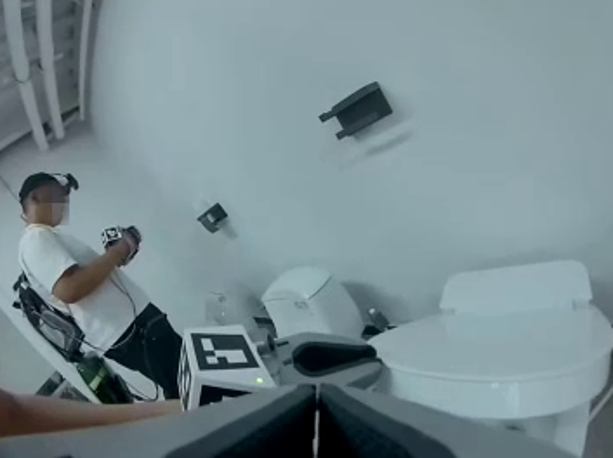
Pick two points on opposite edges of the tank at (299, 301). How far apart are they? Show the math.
Actual size ≈ 42.0 cm
Edge pixels: (264, 301), (355, 303)
Apparent size = √((355 - 264)² + (303 - 301)²) = 91 px
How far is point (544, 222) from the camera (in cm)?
60.8
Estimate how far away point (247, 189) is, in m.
1.257
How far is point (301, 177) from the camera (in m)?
1.020
